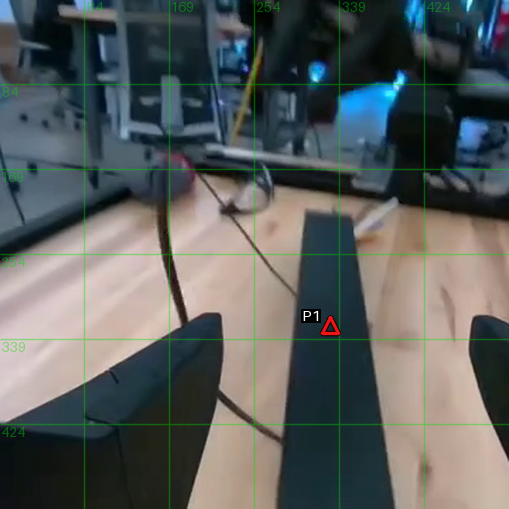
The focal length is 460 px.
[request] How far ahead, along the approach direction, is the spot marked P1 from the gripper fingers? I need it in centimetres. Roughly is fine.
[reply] Approximately 15 centimetres.
